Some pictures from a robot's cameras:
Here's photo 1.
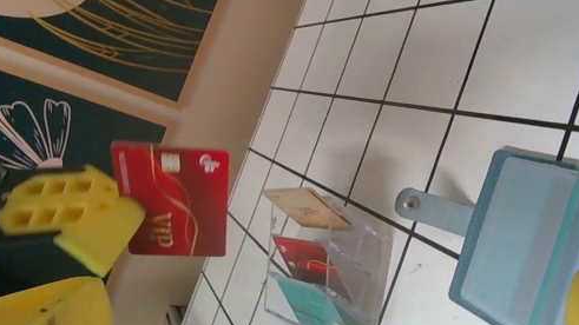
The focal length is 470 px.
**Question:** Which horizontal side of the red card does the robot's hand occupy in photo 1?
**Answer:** right

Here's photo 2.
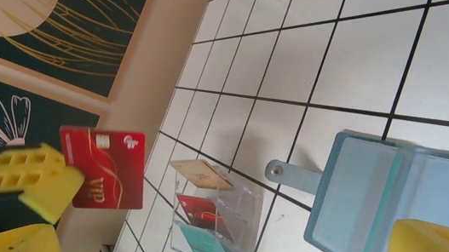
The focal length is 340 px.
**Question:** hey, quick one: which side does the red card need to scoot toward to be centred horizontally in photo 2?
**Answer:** right

